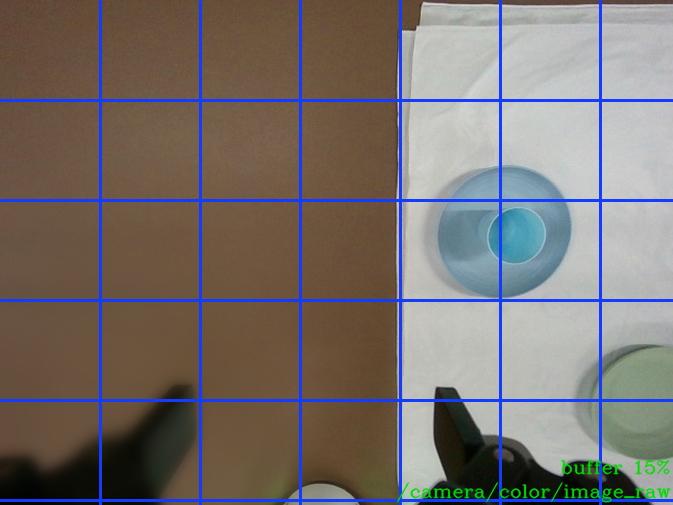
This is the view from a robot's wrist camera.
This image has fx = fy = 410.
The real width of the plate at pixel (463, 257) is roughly 7.7 in.
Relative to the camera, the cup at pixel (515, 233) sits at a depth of 23.4 in.
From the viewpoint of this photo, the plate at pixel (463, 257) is 24.5 in away.
